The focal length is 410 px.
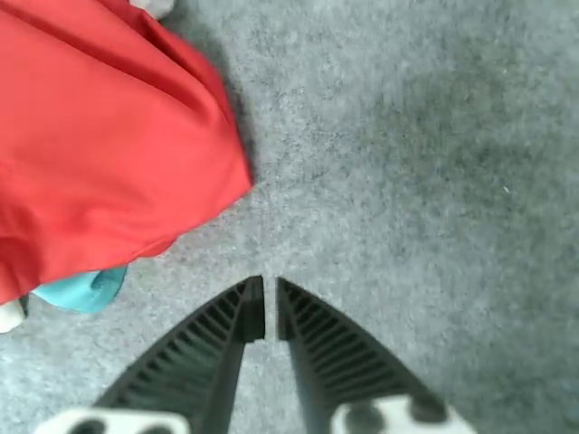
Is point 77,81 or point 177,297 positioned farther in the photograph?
point 177,297

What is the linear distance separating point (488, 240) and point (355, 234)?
0.07m

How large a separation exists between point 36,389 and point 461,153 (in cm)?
30.9

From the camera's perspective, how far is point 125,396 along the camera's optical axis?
0.264 feet

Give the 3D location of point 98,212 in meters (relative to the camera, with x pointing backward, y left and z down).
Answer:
(-0.207, 0.096, -0.003)

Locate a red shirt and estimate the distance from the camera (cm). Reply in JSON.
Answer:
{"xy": [100, 136], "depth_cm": 19.1}

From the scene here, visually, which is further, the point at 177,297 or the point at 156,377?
the point at 177,297

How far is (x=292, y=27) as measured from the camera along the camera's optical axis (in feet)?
0.79

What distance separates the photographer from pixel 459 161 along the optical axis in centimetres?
22.8

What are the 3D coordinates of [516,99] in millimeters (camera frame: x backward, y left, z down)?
(-222, -123, -64)

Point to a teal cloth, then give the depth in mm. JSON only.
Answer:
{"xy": [86, 289], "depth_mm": 235}

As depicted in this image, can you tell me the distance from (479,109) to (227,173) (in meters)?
0.14

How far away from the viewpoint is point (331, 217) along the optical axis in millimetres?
239

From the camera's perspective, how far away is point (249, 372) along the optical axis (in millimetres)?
250

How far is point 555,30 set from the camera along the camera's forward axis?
0.712 feet

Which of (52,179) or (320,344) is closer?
(320,344)

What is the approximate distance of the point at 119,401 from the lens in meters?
0.08

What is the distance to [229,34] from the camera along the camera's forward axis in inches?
9.63

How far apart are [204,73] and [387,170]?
0.12 m
